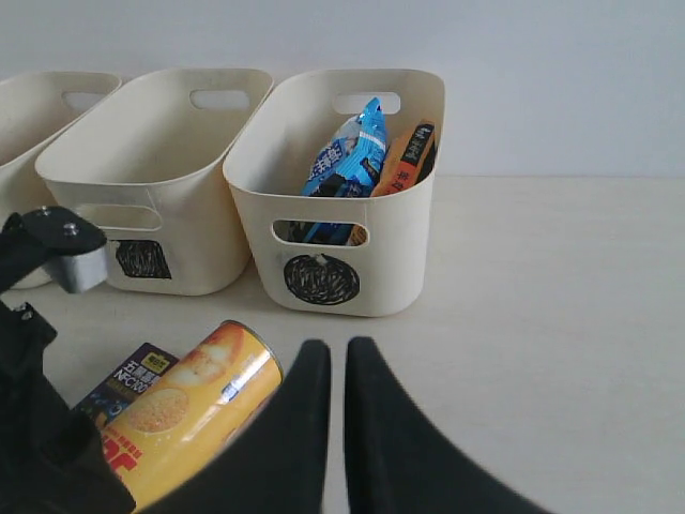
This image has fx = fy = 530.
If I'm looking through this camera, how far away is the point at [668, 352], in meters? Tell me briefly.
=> Measured from the camera, the point at [668, 352] is 0.424 meters away.
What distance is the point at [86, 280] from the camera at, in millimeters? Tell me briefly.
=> The range from the camera to the point at [86, 280] is 257 millimeters.
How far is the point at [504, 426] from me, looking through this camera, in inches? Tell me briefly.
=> The point at [504, 426] lies at roughly 15.3 inches from the camera.
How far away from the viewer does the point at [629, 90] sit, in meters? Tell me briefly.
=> Looking through the camera, the point at [629, 90] is about 0.556 meters away.
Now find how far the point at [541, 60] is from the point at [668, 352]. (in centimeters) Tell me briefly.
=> The real-world distance between the point at [668, 352] and the point at [541, 60] is approximately 30.8 centimeters.
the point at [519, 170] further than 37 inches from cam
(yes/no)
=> no
